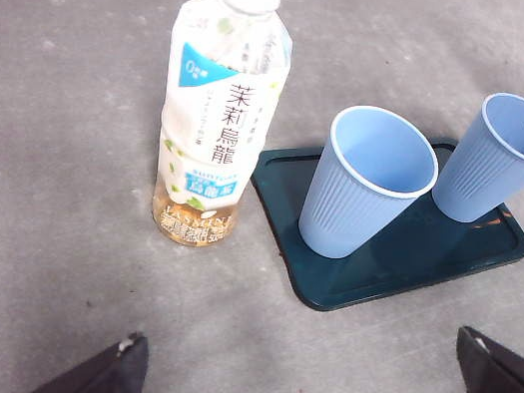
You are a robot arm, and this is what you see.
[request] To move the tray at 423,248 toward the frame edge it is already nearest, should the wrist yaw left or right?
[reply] left
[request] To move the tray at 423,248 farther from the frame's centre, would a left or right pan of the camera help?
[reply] left
